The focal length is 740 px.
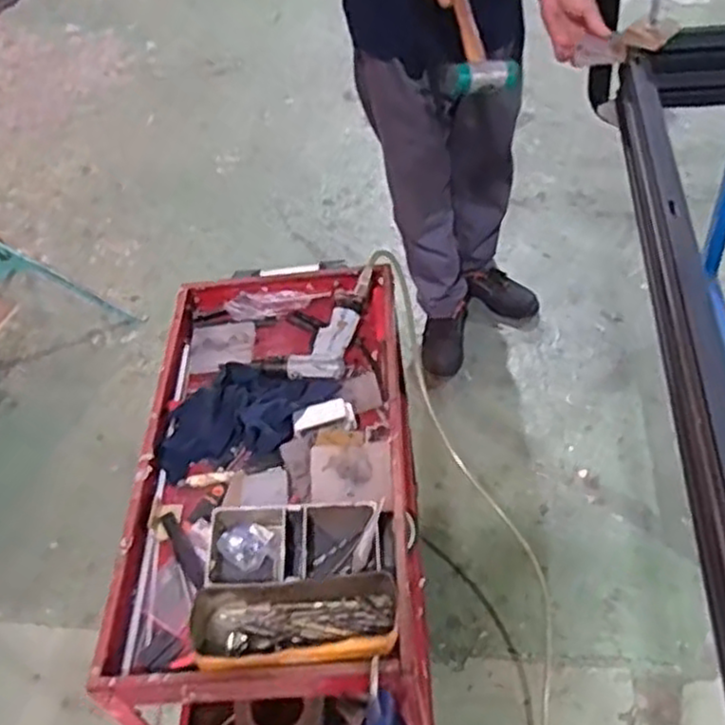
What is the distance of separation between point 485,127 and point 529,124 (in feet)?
4.091

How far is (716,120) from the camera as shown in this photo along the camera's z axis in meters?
2.473

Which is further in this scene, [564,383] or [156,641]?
[564,383]

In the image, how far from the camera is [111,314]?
2.236 metres

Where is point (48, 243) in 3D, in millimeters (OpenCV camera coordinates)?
(-1038, -394, 2457)

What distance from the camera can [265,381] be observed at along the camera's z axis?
1.117 meters

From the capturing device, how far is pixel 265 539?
2.984 feet

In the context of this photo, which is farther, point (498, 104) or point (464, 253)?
point (464, 253)

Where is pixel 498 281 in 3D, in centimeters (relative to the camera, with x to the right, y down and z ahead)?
(37.1, -22.1, 202.4)

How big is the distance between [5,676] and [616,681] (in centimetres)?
119.0

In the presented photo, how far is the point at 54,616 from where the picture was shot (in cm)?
166.4

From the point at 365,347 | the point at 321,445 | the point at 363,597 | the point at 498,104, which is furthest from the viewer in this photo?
the point at 498,104

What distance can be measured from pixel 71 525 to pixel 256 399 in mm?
952

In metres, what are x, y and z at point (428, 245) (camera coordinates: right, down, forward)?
(0.164, -0.291, 1.845)

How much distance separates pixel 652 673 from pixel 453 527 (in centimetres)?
46.5

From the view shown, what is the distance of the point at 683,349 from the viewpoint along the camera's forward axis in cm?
81.7

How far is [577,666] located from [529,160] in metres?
1.810

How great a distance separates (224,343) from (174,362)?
3.40 inches

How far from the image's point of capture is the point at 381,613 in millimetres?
853

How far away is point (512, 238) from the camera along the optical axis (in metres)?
2.362

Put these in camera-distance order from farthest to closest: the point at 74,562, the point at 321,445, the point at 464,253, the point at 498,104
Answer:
the point at 464,253 > the point at 74,562 > the point at 498,104 > the point at 321,445

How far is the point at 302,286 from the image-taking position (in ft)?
4.062
